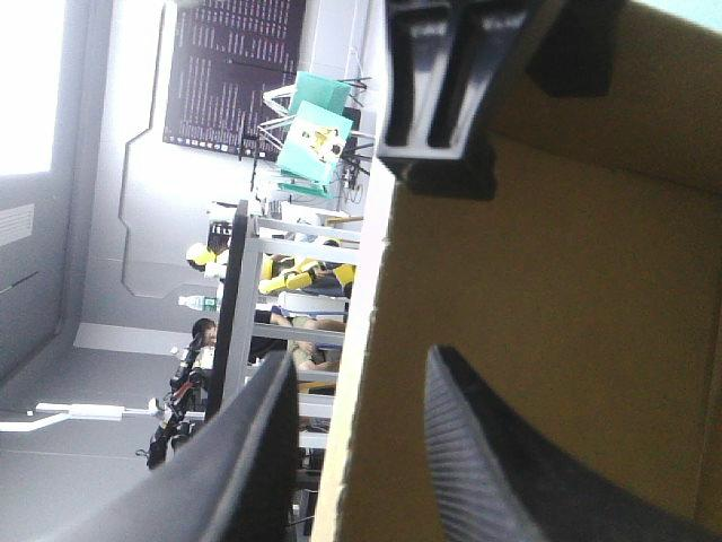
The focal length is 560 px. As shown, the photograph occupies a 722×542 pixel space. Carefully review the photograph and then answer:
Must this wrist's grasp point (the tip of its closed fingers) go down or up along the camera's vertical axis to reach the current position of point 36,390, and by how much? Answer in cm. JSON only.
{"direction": "down", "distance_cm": 117.4}

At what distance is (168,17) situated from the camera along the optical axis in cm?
515.9

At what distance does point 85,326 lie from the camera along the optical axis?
5.481 metres

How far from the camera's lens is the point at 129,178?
5330 mm

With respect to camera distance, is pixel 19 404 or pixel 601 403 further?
pixel 19 404

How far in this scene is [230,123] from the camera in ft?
17.563

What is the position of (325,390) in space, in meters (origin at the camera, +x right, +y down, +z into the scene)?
(-0.160, 0.755, 2.869)

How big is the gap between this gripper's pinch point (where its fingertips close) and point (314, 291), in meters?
3.488

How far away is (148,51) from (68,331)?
108.69 inches

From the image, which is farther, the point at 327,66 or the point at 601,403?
the point at 327,66

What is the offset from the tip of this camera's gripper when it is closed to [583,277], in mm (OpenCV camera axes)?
(92, -17, 112)

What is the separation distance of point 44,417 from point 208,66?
147.71 inches

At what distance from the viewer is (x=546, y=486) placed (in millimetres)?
69

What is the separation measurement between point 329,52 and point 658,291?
212.40 inches

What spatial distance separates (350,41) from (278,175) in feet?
7.990

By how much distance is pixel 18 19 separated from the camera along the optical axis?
3.881m

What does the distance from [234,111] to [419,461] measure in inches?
214.24

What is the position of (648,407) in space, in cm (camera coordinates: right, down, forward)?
(12.5, 7.0, 24.1)

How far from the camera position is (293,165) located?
310.6 centimetres

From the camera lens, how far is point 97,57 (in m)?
5.059

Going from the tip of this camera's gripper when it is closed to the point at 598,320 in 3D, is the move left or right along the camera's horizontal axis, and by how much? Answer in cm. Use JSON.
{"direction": "right", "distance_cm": 9.9}

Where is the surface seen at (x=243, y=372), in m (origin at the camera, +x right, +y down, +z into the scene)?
(-0.394, 0.447, 1.941)

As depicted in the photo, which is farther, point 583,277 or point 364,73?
point 364,73

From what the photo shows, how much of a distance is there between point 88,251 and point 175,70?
6.276ft

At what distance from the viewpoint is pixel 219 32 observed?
522.7cm
